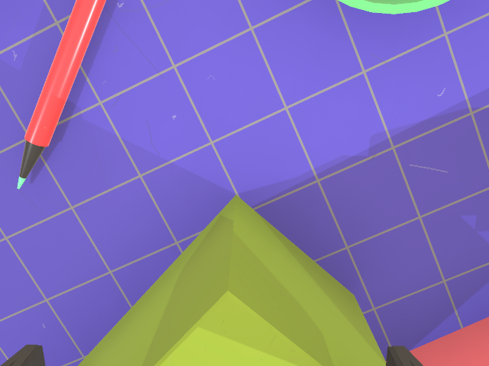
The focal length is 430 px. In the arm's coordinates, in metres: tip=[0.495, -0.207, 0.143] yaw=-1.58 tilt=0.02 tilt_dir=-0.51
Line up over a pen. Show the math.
Pen: pixel (60, 82)
Going straight down, the gripper lands at: (226, 251)
Offset right in the picture ≈ -0.063 m
Offset up in the picture ≈ 0.074 m
Picture right, in the arm's axes = (cos(yaw), sin(yaw)) = (cos(-1.58), sin(-1.58)) = (-0.009, -1.000)
Picture up, in the arm's axes = (-sin(yaw), cos(yaw)) = (1.000, -0.009)
Move = offset right · picture right + offset up · picture up = -0.063 · (-0.009, -1.000) + 0.074 · (1.000, -0.009) = (0.075, 0.062) m
Goal = tip + move = (0.495, -0.207) + (0.075, 0.062) = (0.570, -0.145) m
Length of the move = √(0.075² + 0.062²) = 0.097 m
Already lined up (within 0.02 m)? 0.097 ≥ 0.02, so no
